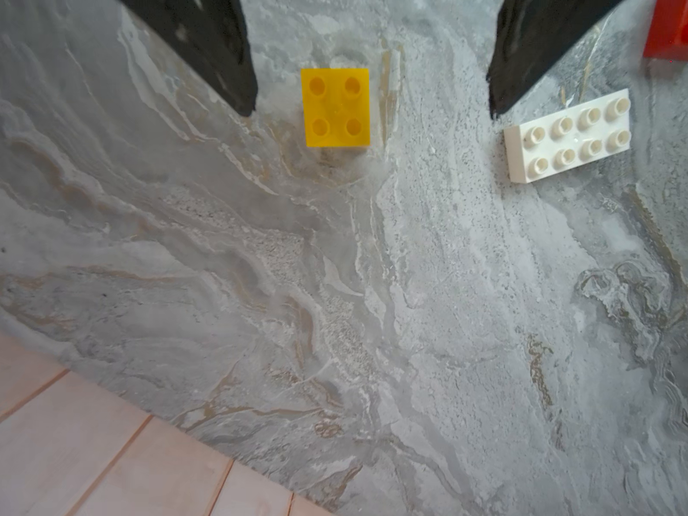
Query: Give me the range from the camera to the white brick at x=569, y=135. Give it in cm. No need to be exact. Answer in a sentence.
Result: It's about 16 cm away.
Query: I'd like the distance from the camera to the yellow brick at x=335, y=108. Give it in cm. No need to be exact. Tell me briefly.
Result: 14 cm.
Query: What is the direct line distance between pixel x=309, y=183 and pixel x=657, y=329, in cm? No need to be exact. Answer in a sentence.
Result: I get 29 cm.
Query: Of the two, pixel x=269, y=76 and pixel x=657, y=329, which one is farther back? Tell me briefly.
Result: Farther: pixel x=657, y=329
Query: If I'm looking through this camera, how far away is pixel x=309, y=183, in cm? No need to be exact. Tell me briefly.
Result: Around 19 cm.
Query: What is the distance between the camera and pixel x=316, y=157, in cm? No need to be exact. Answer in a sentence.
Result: It's roughly 19 cm from the lens.
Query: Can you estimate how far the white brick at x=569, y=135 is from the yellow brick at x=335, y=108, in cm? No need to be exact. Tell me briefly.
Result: Somewhere around 14 cm.
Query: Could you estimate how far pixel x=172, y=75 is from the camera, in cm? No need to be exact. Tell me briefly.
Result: 18 cm.
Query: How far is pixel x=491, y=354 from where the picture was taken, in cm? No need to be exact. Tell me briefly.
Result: 22 cm or so.
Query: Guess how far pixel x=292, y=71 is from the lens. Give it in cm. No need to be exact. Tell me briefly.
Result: 17 cm, roughly.
